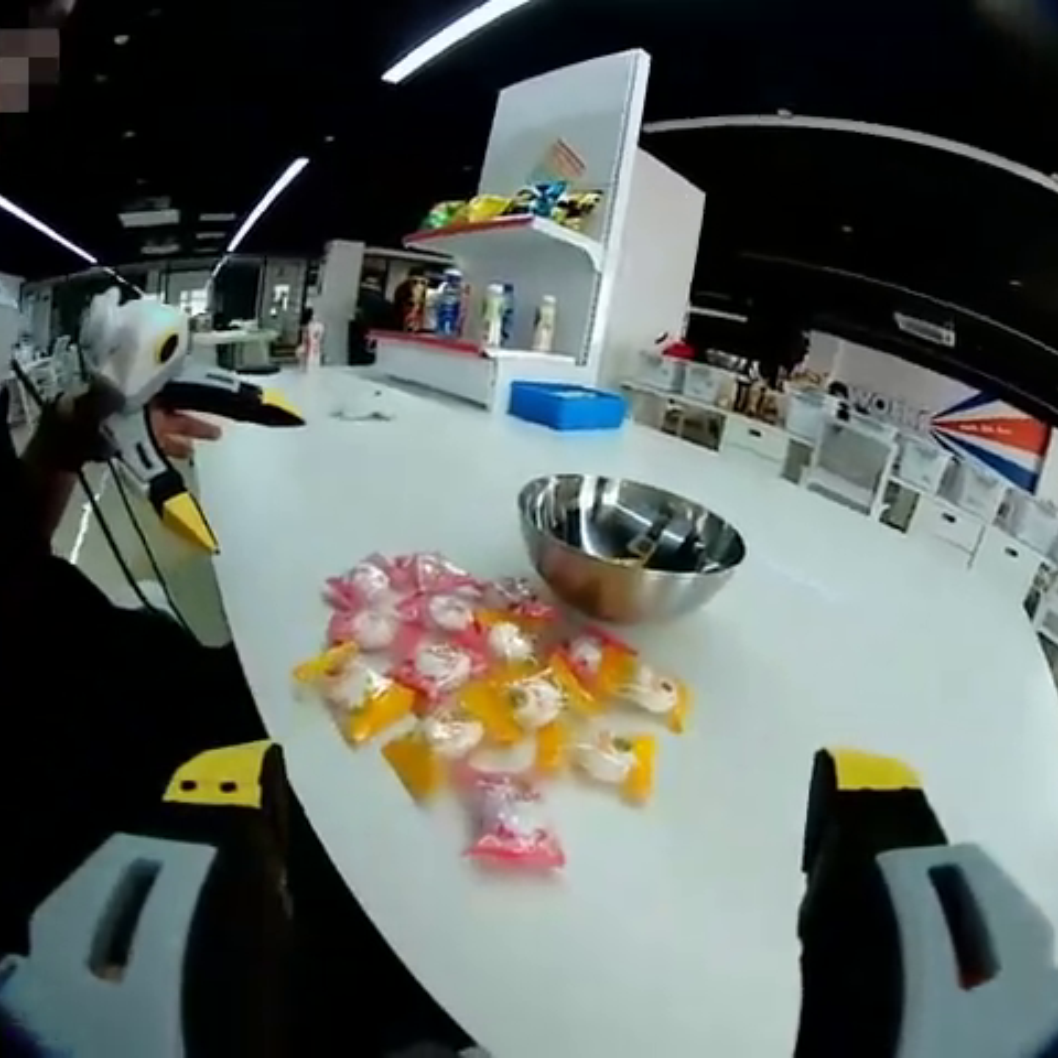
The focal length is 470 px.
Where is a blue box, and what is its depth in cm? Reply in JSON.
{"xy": [569, 406], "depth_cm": 108.1}
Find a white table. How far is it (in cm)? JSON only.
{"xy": [889, 640], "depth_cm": 42.0}
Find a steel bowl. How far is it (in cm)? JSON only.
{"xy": [629, 543], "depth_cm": 43.8}
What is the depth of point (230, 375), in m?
0.318
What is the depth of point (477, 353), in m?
1.127
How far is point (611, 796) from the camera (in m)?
0.232
